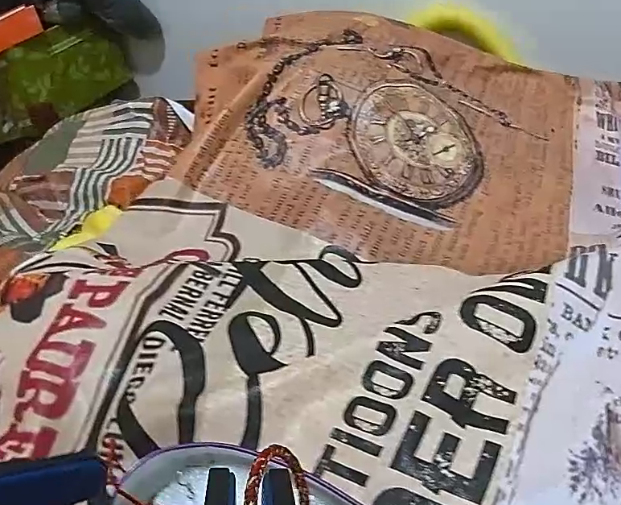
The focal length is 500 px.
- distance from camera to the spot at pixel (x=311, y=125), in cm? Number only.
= 43.8
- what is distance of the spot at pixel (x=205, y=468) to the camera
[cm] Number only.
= 17.5
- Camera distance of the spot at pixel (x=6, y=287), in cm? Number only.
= 28.6
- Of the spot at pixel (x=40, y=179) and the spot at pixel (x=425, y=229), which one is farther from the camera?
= spot at pixel (x=40, y=179)
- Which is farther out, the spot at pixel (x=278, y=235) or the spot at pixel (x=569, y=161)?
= spot at pixel (x=569, y=161)
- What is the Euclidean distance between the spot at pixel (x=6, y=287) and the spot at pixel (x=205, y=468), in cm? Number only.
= 20.6
